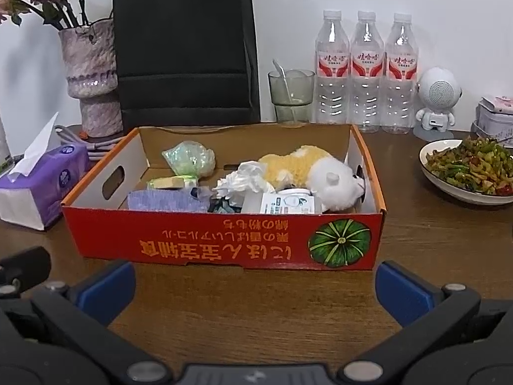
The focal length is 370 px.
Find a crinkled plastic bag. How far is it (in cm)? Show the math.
Position in the image: (190, 157)
Endpoints: (163, 156), (215, 160)
Size in pixels = sqrt((215 - 163)^2 + (160 - 156)^2) = 52 px
Physical size: about 7.5 cm
Depth = focal length * physical size / size in pixels = 370 * 7.5 / 52 = 53.4 cm
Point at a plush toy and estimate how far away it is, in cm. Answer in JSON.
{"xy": [311, 168], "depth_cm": 43.4}
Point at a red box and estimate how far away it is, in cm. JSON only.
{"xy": [344, 240], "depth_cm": 33.7}
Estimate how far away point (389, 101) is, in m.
0.645
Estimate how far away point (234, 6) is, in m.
0.563
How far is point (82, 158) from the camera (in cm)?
51.3
